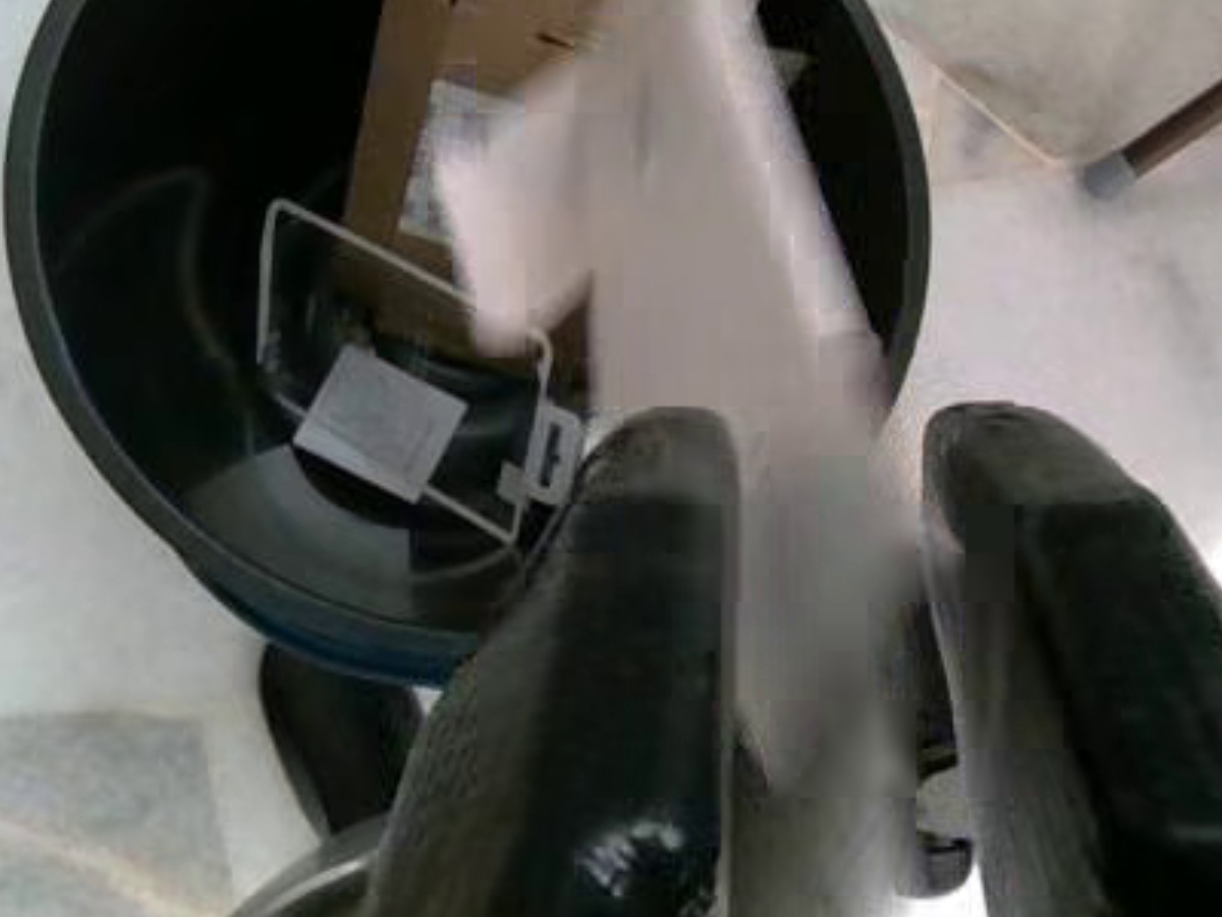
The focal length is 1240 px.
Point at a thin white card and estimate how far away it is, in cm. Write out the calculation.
Pixel: (377, 420)
Opposite edges: (320, 392), (442, 455)
Span in the image = √((442 − 320)² + (455 − 392)²) = 137 px
Real span ≈ 6.8 cm
Distance from the camera = focal length × real span / span in the image = 1240 × 6.8 / 137 = 61.5 cm
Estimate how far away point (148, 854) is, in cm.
60.1
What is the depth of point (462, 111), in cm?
49.4
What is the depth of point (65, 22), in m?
0.356
